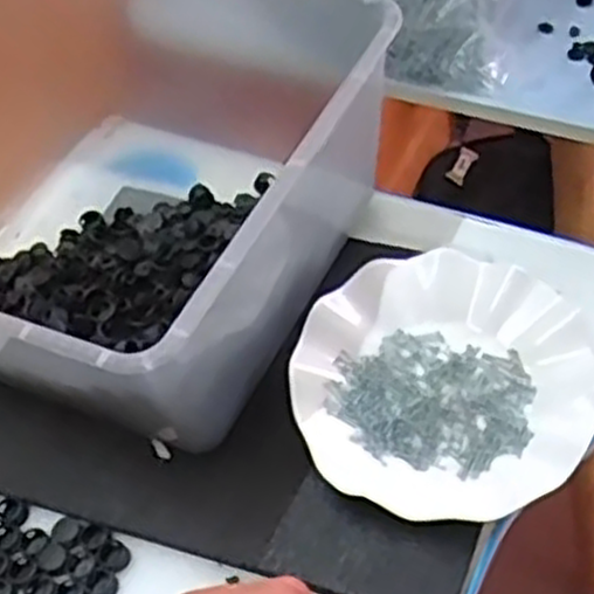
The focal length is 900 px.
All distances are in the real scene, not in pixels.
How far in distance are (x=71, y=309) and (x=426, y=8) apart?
1.083 ft

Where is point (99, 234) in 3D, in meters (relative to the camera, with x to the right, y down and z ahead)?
(-0.134, -0.042, 0.670)

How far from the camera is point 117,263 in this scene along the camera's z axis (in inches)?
24.59

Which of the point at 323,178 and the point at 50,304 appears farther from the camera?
the point at 323,178

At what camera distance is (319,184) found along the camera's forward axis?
685 millimetres

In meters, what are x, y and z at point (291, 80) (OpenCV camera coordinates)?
(0.000, -0.157, 0.685)

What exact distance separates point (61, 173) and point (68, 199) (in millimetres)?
29

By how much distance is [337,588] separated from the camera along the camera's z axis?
48.9 centimetres

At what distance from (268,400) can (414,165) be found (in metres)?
1.164

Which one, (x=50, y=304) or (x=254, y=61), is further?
(x=254, y=61)

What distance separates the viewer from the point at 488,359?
560 millimetres

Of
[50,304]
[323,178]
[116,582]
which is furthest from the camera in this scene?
[323,178]

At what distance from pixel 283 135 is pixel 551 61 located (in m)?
0.214

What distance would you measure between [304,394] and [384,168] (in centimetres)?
118.3

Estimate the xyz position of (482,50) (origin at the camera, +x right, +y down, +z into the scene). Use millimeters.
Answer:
(134, -175, 645)

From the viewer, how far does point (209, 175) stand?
0.728 meters

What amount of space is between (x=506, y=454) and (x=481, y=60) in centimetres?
28.9

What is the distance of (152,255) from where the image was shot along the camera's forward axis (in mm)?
627

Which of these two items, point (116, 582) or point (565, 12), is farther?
point (565, 12)

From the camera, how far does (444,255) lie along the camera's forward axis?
0.585 metres

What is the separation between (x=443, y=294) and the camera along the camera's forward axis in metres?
0.583

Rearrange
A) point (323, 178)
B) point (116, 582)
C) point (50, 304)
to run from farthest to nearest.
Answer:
point (323, 178)
point (50, 304)
point (116, 582)

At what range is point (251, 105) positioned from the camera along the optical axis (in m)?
0.723
